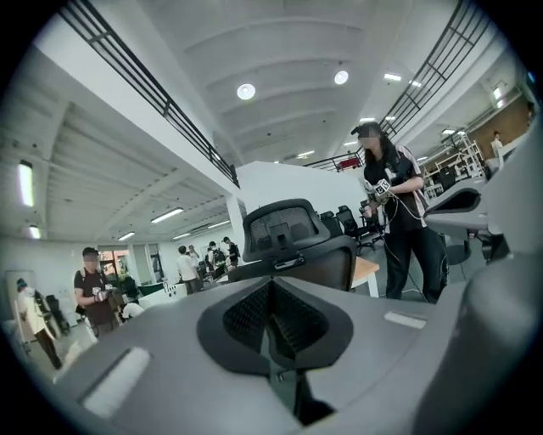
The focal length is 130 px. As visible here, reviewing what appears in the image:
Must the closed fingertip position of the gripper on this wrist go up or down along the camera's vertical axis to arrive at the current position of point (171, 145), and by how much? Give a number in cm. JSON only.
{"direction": "up", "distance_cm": 83.0}

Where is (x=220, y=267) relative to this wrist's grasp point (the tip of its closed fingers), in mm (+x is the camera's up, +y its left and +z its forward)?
(-1219, 1230, 2702)

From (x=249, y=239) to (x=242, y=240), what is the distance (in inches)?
99.80

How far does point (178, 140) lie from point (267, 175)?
2994mm

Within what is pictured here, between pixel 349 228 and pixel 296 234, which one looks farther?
pixel 349 228

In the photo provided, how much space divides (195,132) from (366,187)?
115.54 inches

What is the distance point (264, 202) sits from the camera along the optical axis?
3876mm

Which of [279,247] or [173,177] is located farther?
[173,177]

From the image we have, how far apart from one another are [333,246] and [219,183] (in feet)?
7.95

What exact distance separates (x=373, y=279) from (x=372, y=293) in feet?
0.25

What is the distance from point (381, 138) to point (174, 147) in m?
1.94

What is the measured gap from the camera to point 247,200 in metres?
3.96

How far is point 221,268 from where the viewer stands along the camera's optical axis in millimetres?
2815

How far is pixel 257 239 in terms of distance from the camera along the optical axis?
0.46m

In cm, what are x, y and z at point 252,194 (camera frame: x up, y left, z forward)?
(60.9, 59.2, 397.3)

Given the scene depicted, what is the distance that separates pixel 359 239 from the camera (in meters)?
2.70

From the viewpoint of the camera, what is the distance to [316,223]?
17.01 inches

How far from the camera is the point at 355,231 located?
271.2cm

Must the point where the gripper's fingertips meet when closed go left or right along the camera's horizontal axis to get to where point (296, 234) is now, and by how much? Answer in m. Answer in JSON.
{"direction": "right", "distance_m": 0.079}

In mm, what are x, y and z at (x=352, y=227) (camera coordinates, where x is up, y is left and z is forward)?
(-318, -1978, 2788)

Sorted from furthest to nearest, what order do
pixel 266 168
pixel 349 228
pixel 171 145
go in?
pixel 266 168
pixel 349 228
pixel 171 145

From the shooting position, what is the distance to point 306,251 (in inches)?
14.45

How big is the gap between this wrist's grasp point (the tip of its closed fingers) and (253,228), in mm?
365

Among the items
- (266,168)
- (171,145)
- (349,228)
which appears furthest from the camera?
(266,168)

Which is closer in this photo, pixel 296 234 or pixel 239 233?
pixel 296 234

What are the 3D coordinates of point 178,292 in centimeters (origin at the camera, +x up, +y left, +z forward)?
(-241.5, 284.1, 304.4)

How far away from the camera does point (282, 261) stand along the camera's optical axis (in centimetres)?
36.9
